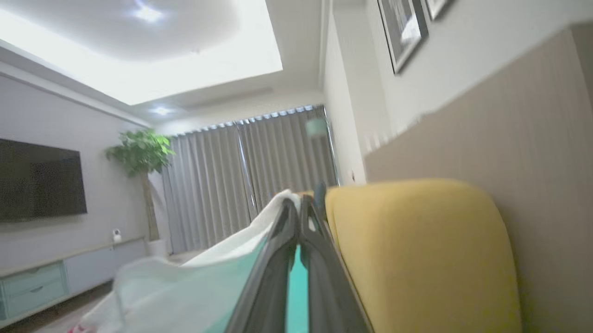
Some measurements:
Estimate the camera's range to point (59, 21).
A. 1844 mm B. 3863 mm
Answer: A
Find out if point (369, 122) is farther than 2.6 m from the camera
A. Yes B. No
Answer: B
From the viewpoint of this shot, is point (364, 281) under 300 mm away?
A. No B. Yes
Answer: A
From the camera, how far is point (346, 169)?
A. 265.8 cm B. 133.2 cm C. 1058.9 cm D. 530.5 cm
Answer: A
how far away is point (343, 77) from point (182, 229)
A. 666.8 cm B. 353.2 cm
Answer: B
